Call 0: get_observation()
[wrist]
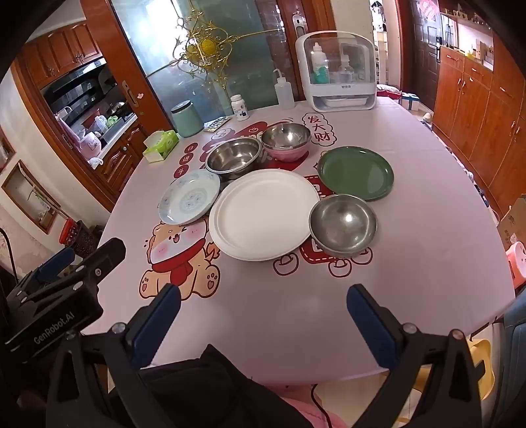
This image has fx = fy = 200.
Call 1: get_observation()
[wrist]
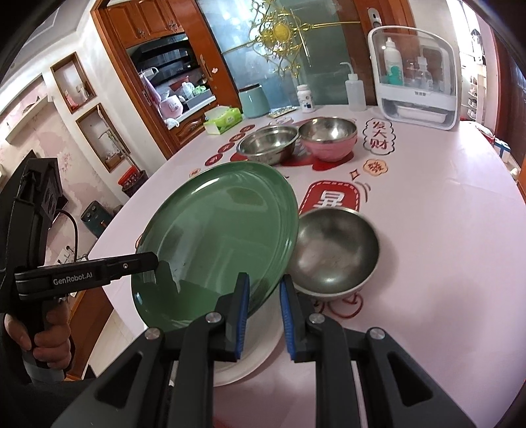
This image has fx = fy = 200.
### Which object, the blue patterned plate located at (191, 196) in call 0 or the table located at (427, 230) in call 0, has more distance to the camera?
The blue patterned plate

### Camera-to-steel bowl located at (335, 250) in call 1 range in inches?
Roughly 8.5 in

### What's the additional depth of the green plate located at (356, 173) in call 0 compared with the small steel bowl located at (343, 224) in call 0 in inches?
Roughly 3.6 in

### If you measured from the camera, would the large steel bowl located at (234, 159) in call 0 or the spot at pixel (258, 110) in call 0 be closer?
The large steel bowl located at (234, 159) in call 0

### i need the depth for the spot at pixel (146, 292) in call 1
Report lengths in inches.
Roughly 6.3 in

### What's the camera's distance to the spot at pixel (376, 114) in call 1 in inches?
Roughly 19.1 in

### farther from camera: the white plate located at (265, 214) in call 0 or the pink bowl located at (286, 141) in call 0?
The pink bowl

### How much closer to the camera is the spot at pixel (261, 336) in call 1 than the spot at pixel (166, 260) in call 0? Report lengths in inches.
8.2 in

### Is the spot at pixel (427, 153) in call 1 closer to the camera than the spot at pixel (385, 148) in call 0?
Yes

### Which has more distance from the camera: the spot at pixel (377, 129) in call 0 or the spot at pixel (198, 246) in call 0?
The spot at pixel (377, 129) in call 0

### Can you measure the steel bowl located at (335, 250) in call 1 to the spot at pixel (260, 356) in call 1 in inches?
Roughly 5.6 in

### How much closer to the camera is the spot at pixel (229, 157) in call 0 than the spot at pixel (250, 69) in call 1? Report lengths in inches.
5.6 in

